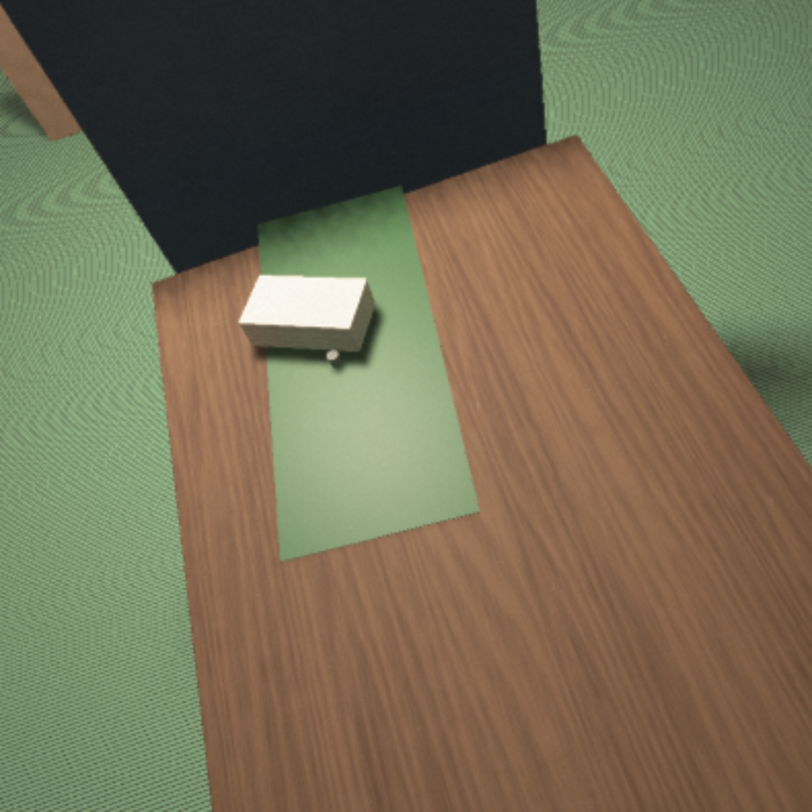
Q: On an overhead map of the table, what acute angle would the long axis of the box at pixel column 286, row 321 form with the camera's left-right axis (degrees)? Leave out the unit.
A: 14
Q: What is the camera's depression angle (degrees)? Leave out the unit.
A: 53
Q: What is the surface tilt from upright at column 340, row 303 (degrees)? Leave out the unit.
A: 90
